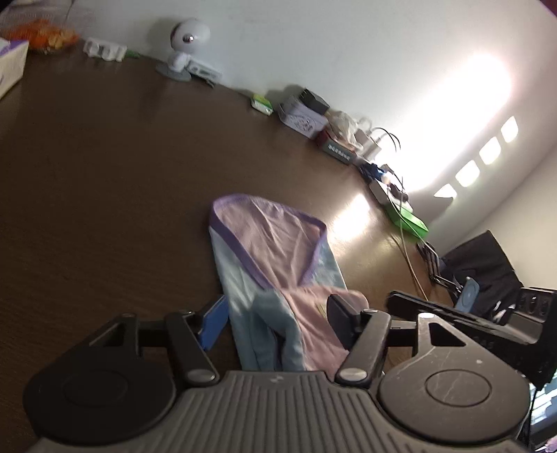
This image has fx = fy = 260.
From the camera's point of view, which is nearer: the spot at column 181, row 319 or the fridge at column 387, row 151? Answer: fridge not visible
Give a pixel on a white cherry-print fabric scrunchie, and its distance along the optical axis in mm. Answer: no white cherry-print fabric scrunchie visible
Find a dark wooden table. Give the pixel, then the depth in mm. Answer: column 104, row 174, 209 millimetres
